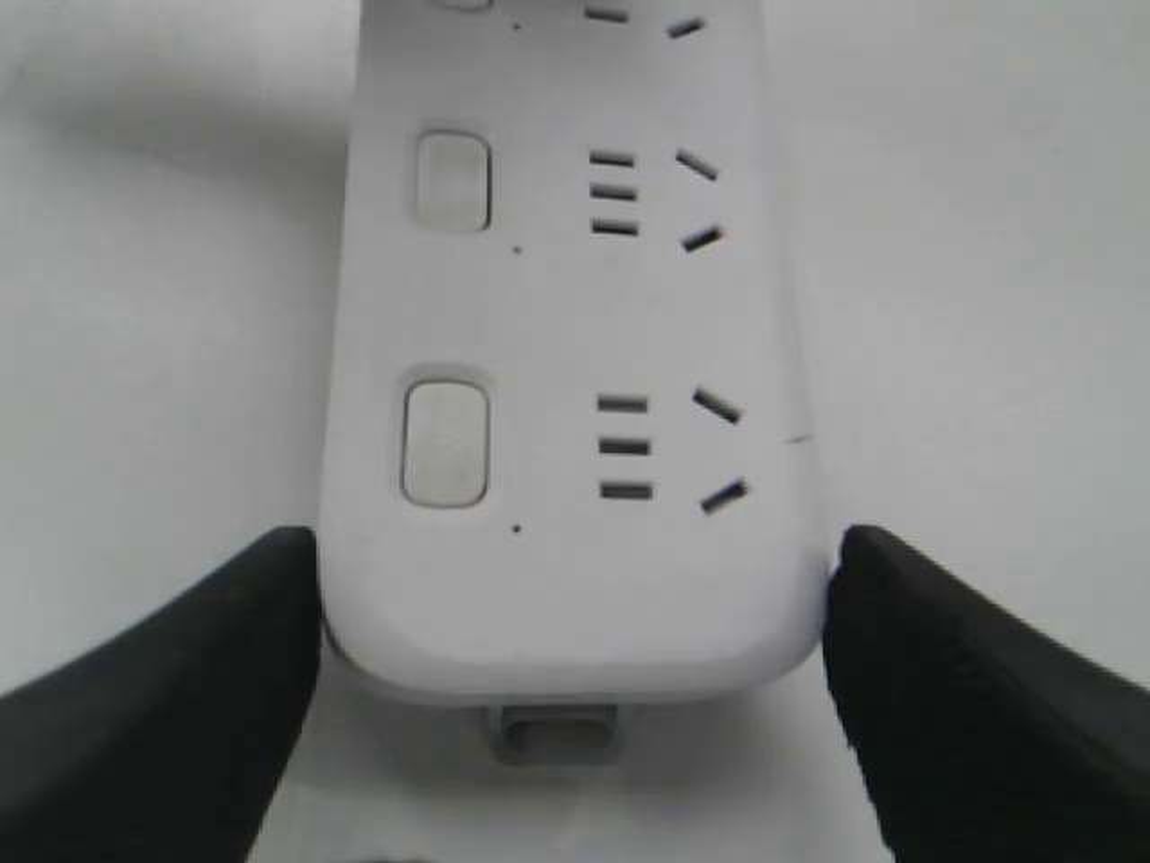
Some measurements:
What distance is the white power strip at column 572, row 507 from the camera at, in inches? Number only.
4.2
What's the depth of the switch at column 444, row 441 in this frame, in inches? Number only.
4.2
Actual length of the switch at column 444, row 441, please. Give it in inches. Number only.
0.6
